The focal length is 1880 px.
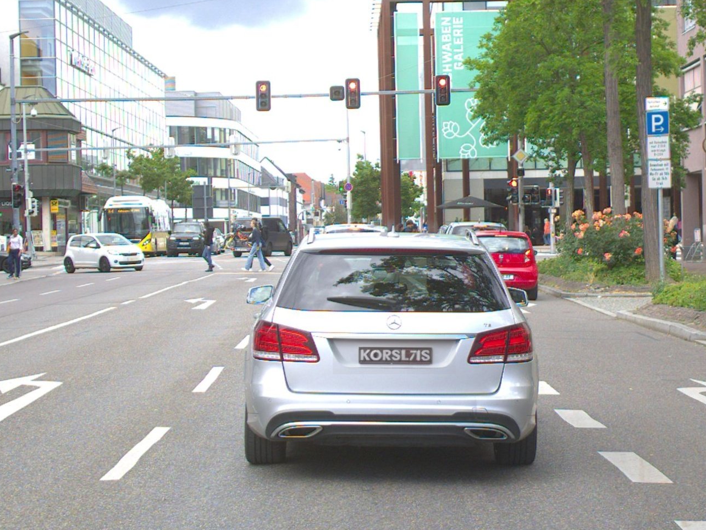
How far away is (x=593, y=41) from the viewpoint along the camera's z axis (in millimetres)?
52622

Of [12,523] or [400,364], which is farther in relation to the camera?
[400,364]

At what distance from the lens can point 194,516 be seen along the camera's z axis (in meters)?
10.1

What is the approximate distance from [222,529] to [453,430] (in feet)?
5.44

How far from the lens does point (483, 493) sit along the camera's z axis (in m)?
11.0

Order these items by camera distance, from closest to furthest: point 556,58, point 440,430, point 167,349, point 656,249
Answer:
1. point 440,430
2. point 167,349
3. point 656,249
4. point 556,58

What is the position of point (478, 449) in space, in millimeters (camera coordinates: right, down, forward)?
(719, 1048, 10771)

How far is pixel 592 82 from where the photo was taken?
52.6m

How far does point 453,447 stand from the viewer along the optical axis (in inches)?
423

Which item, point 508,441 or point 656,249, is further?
point 656,249

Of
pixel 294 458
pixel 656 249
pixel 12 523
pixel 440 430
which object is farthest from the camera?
pixel 656 249

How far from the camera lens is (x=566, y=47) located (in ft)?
170

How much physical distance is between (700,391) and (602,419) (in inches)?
123

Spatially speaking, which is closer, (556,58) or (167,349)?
(167,349)

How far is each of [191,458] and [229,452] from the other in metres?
0.58

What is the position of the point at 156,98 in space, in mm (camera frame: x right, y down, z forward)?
(-6726, -5644, 64639)

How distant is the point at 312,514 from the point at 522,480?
5.47 ft

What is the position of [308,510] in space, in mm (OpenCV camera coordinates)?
(-243, 1333, 10334)

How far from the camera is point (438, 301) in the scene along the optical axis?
435 inches

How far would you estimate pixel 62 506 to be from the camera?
1034cm

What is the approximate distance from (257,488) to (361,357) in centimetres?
108

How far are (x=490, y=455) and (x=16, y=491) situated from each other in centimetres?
276

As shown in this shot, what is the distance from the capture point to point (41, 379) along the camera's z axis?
18644 mm
